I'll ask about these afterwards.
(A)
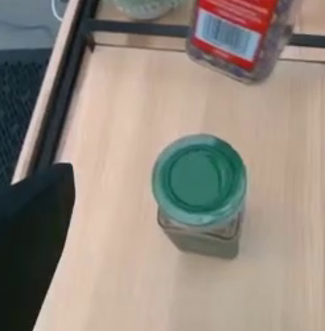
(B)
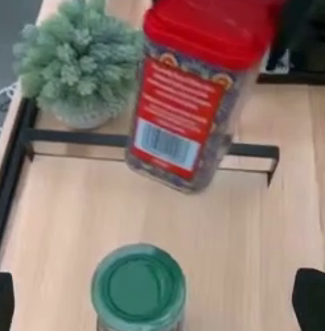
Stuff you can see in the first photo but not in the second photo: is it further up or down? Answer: down
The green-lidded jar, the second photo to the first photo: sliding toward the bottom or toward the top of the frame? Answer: toward the top
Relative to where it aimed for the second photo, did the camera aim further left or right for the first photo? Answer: left
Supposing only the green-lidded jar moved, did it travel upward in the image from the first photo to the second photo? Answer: no
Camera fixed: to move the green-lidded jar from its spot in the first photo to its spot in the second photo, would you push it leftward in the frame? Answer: yes
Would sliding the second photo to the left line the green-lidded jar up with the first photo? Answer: no
